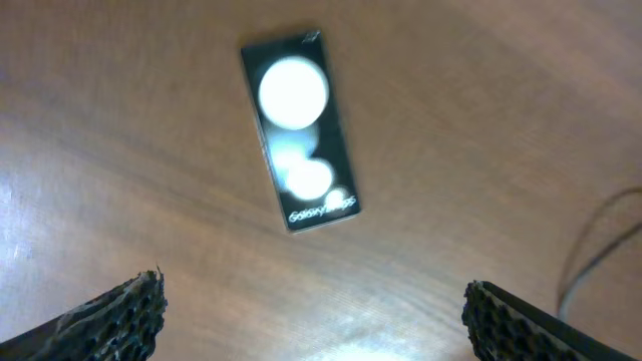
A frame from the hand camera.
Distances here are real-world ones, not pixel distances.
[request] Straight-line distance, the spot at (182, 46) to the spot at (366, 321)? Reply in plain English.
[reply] Taking depth into account, the spot at (182, 46) and the spot at (366, 321) are 30.1 centimeters apart.
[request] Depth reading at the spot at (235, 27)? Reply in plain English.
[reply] From where the picture was taken, the spot at (235, 27) is about 26.6 centimeters away.
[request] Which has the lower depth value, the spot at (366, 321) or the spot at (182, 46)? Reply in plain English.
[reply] Between the spot at (182, 46) and the spot at (366, 321), the nearer to the camera turns out to be the spot at (182, 46).
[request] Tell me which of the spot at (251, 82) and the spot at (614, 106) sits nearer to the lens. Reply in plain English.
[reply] In this photo, of the spot at (251, 82) and the spot at (614, 106), the one closer to the camera is the spot at (251, 82).
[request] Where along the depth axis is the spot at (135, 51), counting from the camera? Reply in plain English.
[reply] The spot at (135, 51) sits 25.9 centimeters from the camera.
